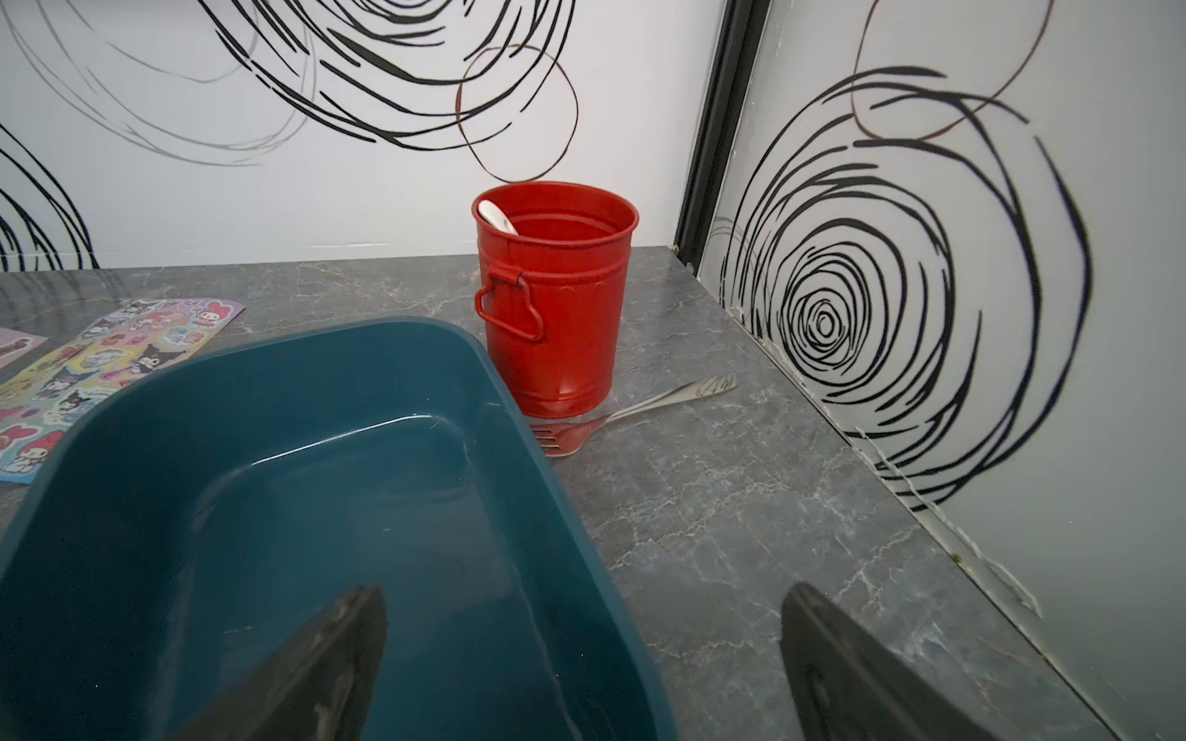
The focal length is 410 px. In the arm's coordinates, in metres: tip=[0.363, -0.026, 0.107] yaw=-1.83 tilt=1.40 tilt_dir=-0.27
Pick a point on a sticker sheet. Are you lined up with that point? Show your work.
Sticker sheet: at (150, 333)
Going straight down, the gripper lands at: (573, 740)
Gap right in the image ≈ -0.324 m
Gap up in the image ≈ 0.218 m
Image right, in the arm's axes = (cos(yaw), sin(yaw)) = (cos(-1.83), sin(-1.83)) = (-0.256, -0.967)
Image up, in the arm's axes = (-sin(yaw), cos(yaw)) = (0.967, -0.256)
Move = gap right × image right + gap up × image up = -0.324 × (-0.256, -0.967) + 0.218 × (0.967, -0.256) = (0.294, 0.257) m
New position = tip + move = (0.363, -0.026) + (0.294, 0.257) = (0.657, 0.231) m
Length of the move = √(0.294² + 0.257²) = 0.390 m
Lined up (within 0.02 m)? 0.390 ≥ 0.02, so no
